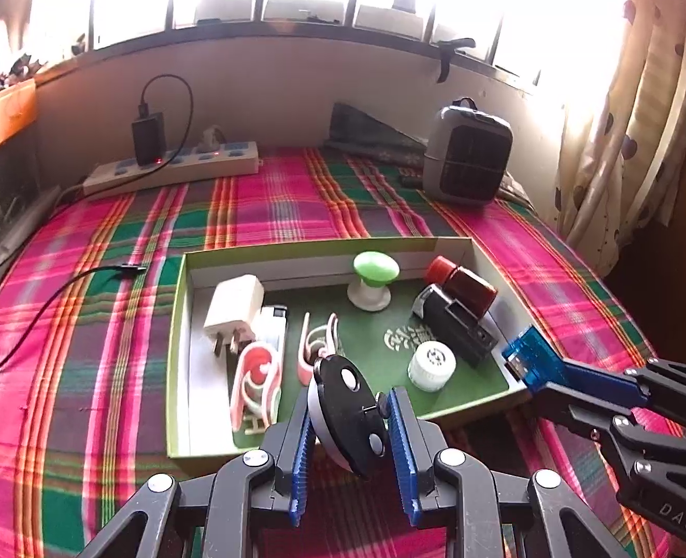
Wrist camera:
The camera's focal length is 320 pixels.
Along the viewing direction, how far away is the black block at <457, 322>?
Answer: 21.2 cm.
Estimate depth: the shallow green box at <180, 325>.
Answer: 17.7 cm.
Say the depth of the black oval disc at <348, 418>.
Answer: 9.7 cm.
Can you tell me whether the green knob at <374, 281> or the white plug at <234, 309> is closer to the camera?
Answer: The white plug.
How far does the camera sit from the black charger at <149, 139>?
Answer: 34.4 cm.
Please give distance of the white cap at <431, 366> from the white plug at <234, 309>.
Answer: 12.5 cm.
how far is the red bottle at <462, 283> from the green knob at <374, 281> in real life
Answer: 7.3 cm.
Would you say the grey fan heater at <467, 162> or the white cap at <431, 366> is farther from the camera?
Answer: The grey fan heater.
